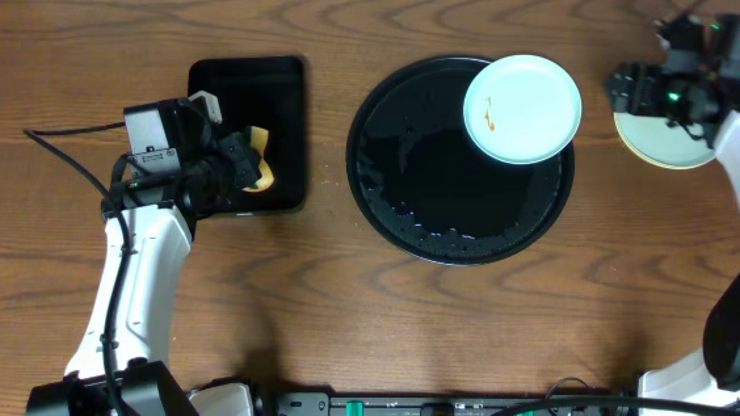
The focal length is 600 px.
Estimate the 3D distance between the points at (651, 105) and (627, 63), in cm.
6.1
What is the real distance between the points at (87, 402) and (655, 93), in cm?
68.9
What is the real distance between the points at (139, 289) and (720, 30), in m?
0.640
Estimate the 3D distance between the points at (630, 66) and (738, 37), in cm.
14.5
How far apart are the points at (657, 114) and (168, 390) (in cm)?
64.5
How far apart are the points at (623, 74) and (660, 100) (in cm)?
5.7
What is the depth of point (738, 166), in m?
0.559
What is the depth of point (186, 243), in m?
0.572
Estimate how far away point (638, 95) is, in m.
0.751
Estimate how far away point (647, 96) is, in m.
0.755
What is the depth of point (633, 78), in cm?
76.5
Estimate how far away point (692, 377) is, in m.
0.573
